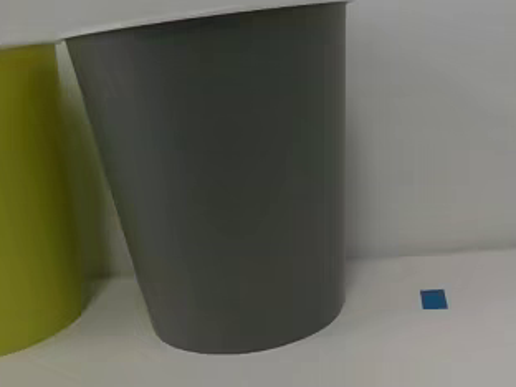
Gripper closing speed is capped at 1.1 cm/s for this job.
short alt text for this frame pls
Two tapered bins against a white wall
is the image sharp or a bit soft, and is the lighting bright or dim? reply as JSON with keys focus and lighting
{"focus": "a bit soft", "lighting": "dim"}
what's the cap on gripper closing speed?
The gripper closing speed is capped at 1.1 cm/s.
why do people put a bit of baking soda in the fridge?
It helps absorb unpleasant odours.
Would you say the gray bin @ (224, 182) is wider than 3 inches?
yes
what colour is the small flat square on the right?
The small square is blue.
